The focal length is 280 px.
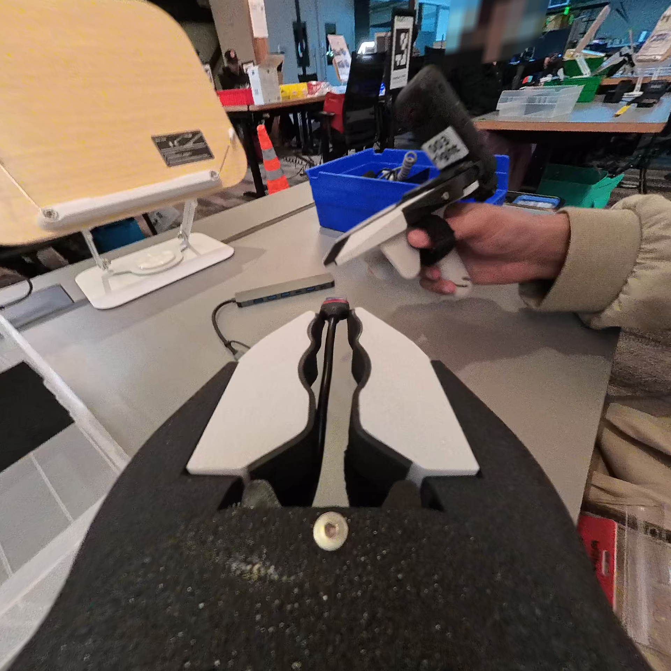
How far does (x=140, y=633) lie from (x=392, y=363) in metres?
0.078

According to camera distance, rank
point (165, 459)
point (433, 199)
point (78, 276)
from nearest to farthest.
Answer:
point (165, 459) → point (433, 199) → point (78, 276)

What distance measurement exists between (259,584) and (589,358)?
0.346m

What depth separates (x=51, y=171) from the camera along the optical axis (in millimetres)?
312

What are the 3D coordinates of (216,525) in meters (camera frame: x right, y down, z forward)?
(-0.021, 0.033, 0.050)

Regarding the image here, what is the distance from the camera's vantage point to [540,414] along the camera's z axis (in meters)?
0.233

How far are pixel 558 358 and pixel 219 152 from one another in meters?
0.510

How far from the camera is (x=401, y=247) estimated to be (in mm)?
243

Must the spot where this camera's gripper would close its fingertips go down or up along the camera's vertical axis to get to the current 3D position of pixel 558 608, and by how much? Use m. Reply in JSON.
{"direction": "down", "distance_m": 0.050}

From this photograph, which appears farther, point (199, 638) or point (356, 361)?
point (356, 361)

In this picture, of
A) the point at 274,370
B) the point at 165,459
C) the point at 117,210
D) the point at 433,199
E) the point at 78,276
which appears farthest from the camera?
the point at 78,276

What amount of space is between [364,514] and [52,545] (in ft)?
0.625

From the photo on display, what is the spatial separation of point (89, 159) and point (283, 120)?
5905mm

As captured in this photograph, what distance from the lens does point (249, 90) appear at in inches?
91.62

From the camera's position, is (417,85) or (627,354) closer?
(417,85)

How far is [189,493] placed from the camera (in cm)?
5.8

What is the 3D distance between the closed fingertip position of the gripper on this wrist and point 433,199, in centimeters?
15.0

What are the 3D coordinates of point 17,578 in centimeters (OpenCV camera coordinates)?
(-15.1, 11.6, 13.4)

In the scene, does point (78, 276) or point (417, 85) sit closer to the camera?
point (417, 85)

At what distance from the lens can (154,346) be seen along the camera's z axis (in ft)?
1.091

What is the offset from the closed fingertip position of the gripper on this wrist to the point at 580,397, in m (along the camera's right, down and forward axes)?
(0.212, 0.063, 0.099)

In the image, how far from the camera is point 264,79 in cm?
223.1

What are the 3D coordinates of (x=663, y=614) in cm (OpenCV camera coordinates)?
(17.5, 14.9, 15.0)

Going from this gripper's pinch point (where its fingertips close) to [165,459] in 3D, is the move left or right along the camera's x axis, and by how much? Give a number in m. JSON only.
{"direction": "left", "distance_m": 0.037}

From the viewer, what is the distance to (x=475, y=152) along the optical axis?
25.7cm

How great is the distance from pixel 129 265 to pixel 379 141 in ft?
10.886

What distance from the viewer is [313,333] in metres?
0.114
